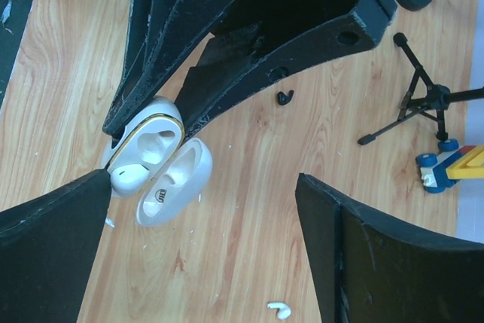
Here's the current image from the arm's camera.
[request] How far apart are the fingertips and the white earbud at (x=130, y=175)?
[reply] About 33 mm straight-line.
